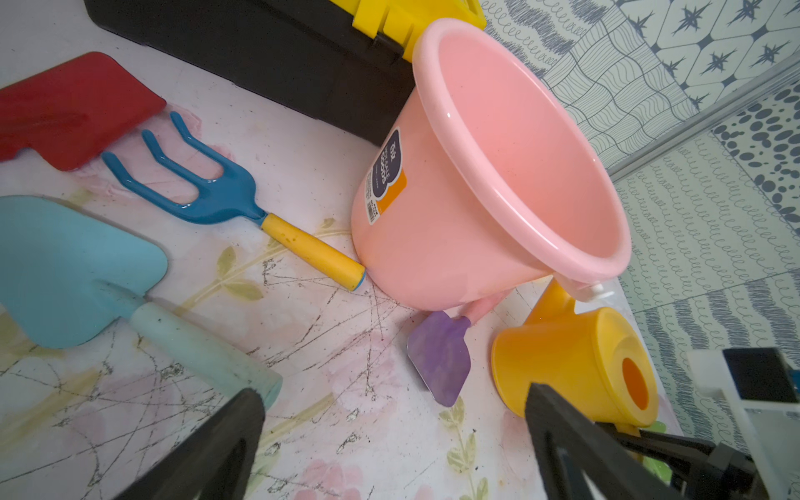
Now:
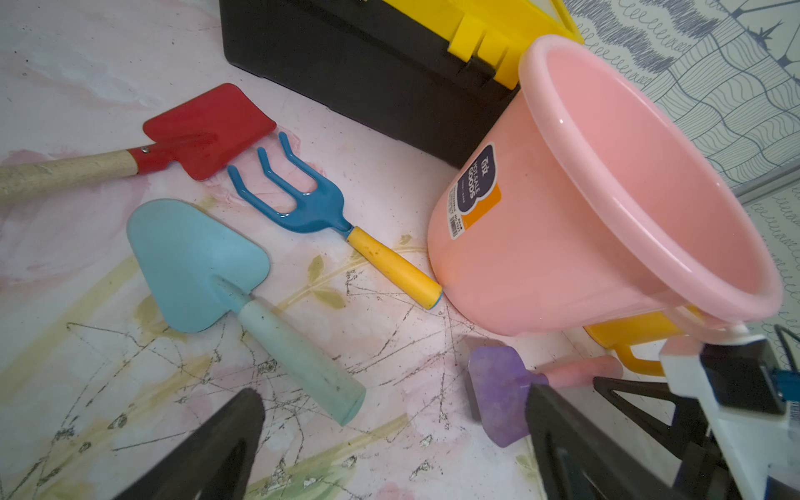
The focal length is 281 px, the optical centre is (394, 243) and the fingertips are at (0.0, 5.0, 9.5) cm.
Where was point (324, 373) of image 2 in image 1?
[234, 369]
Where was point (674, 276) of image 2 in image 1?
[544, 252]
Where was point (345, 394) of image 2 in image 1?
[257, 386]
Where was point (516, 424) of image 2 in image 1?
[457, 380]
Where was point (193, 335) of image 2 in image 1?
[72, 350]
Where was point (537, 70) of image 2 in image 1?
[427, 57]
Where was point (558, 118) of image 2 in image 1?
[445, 111]
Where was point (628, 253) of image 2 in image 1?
[508, 231]
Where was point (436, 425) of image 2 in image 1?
[363, 398]
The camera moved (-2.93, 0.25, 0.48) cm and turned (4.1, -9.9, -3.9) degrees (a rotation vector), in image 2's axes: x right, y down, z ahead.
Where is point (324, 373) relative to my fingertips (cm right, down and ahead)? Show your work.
Match in image 1: (234, 369)
Lens distortion: small
With the camera's turn undone = (234, 369) rotated by (-4.1, 9.9, 3.9) degrees = (281, 373)
Disparity in x = 281 - 324 = -43 px
Pixels from centre = 281 - 394 = -113 px
Depth = (focal length * move right - pixels from centre * move ahead) / disparity = (281 * (-2.93) - (-113) * 0.48) / (-43) = (-823.33 - (-54.24)) / (-43) = -769.09 / (-43) = 17.9 cm
Right of the camera ≈ -4.5 cm
Down from the camera ≈ 7.8 cm
From the fingertips = (right, down, depth) - fingertips = (-4.5, 7.8, 17.9) - (0.0, 5.0, 9.5) = (-4.5, 2.8, 8.4) cm
Is that point where the fingertips would close? no
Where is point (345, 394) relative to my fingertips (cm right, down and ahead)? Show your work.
Match in image 1: (257, 386)
Lens distortion: small
With the camera's turn undone = (257, 386) rotated by (-4.1, 9.9, 3.9) degrees = (300, 393)
Disparity in x = 300 - 345 = -45 px
Pixels from centre = 300 - 394 = -94 px
Depth = (focal length * move right - pixels from centre * move ahead) / disparity = (281 * (-2.93) - (-94) * 0.48) / (-45) = (-823.33 - (-45.12)) / (-45) = -778.21 / (-45) = 17.3 cm
Right of the camera ≈ -3.1 cm
Down from the camera ≈ 8.7 cm
From the fingertips = (right, down, depth) - fingertips = (-3.1, 8.7, 17.3) - (0.0, 5.0, 9.5) = (-3.1, 3.7, 7.8) cm
Is that point where the fingertips would close? no
